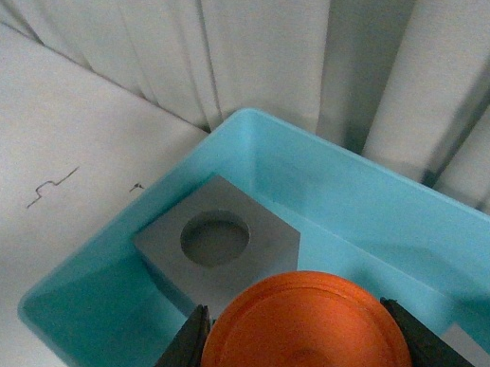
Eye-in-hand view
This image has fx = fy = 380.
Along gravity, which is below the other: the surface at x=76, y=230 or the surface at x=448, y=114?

surface at x=76, y=230

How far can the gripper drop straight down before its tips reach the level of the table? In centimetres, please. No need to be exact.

22

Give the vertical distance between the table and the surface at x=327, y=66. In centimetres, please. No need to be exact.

15

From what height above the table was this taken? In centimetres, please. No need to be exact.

32

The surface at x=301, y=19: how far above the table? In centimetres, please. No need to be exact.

18

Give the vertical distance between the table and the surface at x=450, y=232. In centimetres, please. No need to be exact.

8

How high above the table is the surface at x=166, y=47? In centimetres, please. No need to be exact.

11

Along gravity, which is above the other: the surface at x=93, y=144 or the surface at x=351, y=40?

surface at x=351, y=40

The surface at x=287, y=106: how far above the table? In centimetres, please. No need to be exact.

10

